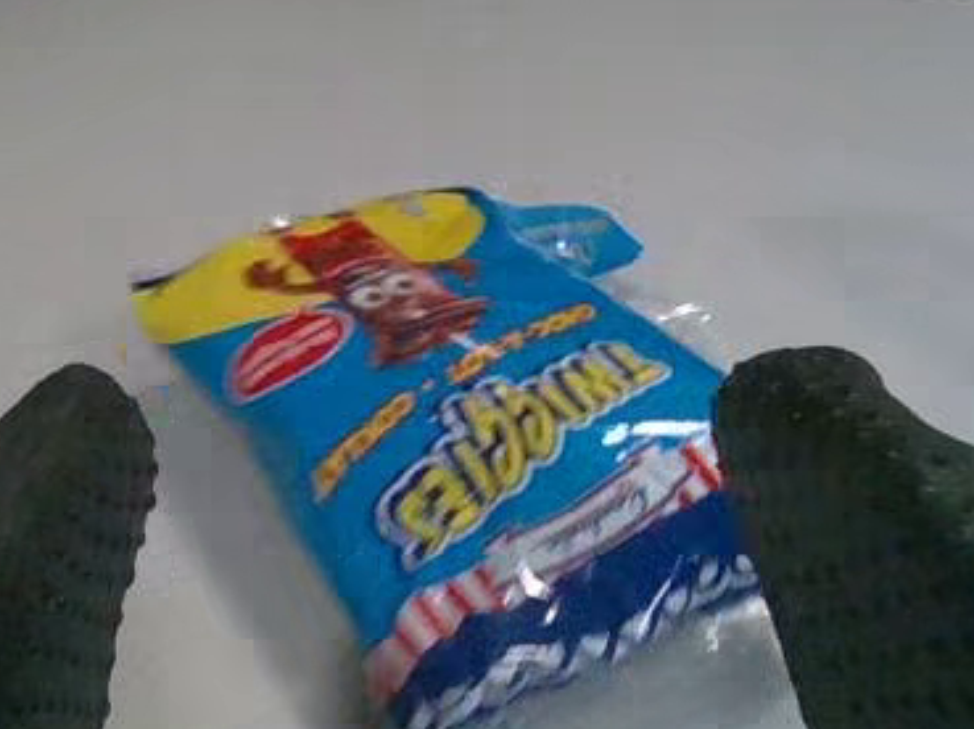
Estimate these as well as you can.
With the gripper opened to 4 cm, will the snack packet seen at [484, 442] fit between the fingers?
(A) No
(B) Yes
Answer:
(A)
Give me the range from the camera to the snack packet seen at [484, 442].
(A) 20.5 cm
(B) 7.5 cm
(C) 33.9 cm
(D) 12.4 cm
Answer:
(A)
